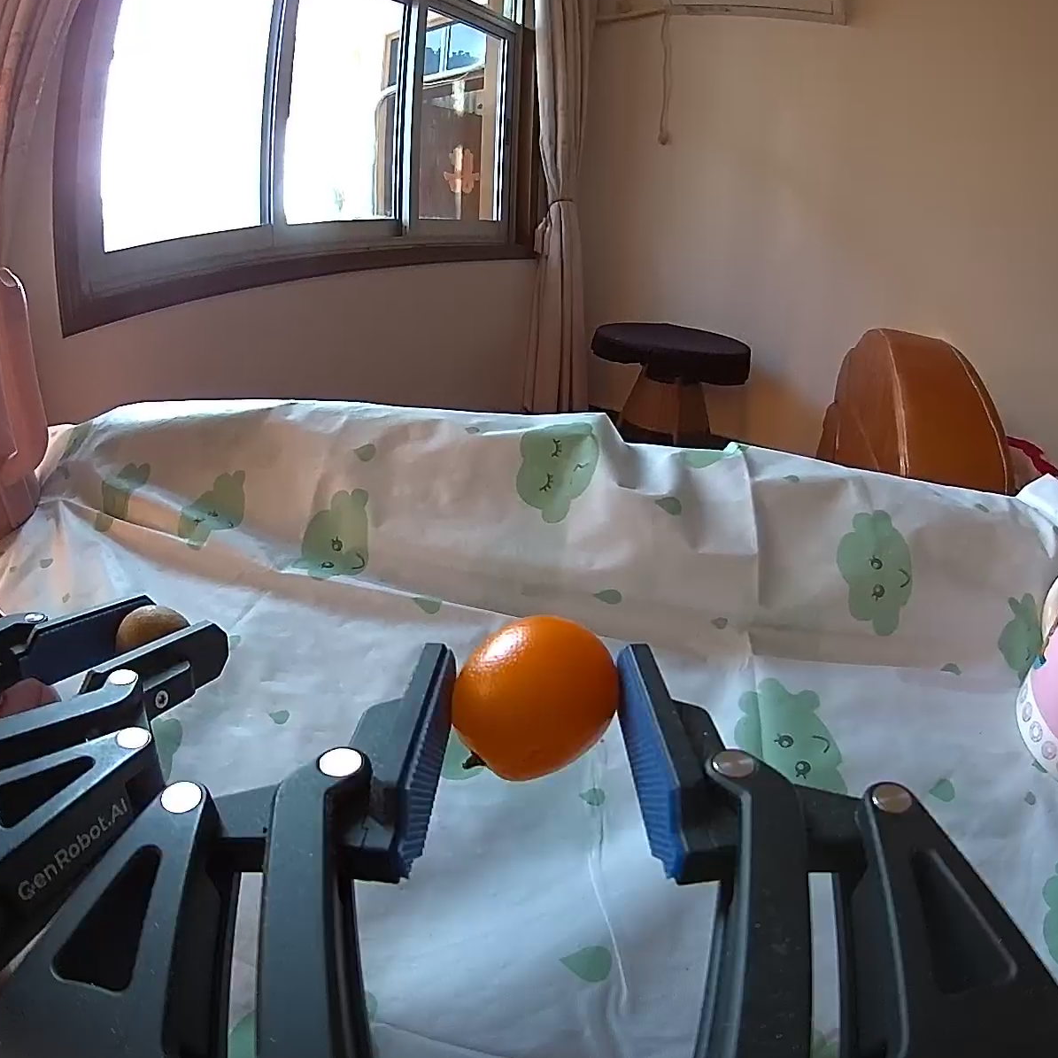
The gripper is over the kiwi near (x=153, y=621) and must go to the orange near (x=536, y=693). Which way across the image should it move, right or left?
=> right
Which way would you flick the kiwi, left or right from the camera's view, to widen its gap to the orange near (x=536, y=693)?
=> left
